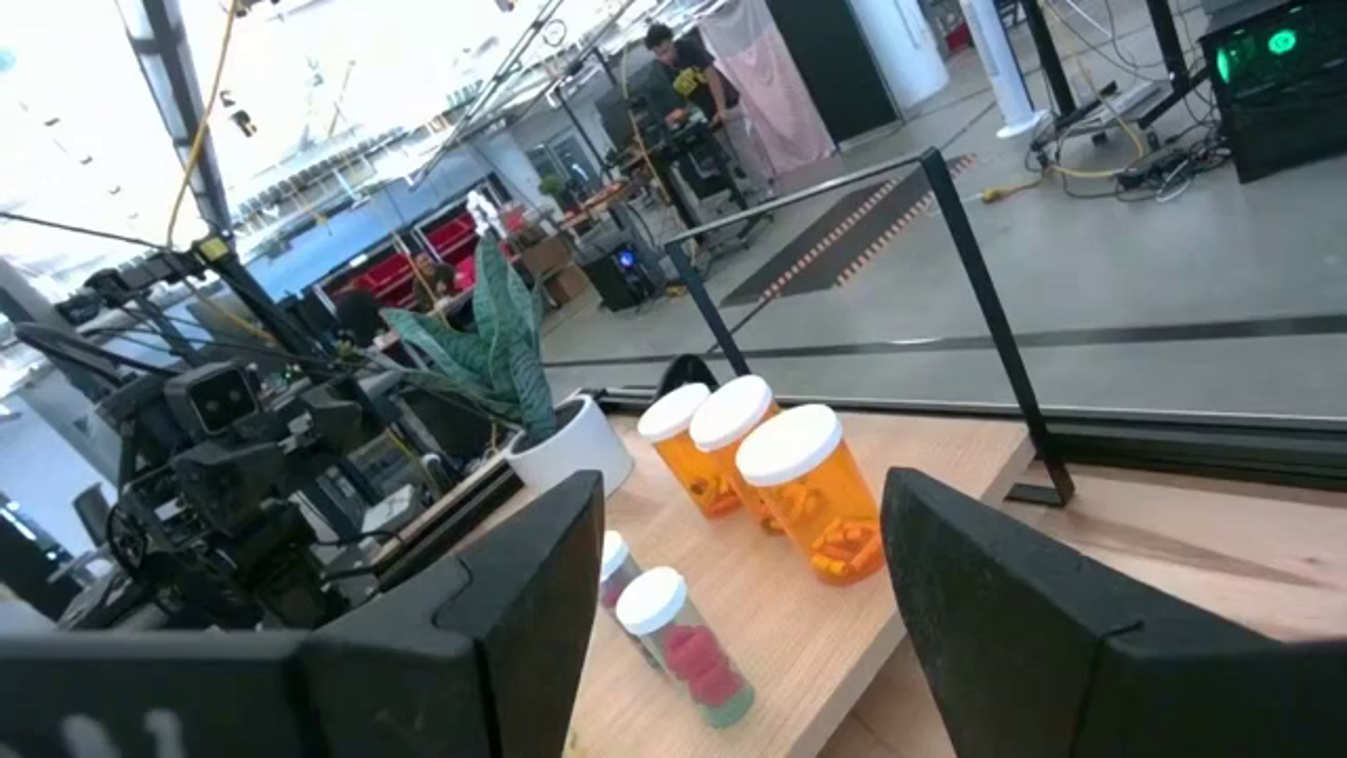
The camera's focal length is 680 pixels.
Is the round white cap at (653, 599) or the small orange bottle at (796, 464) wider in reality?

The small orange bottle

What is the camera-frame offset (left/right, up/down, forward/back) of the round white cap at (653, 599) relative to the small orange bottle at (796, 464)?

Left: 5.5 cm, then down: 4.7 cm, then back: 1.8 cm

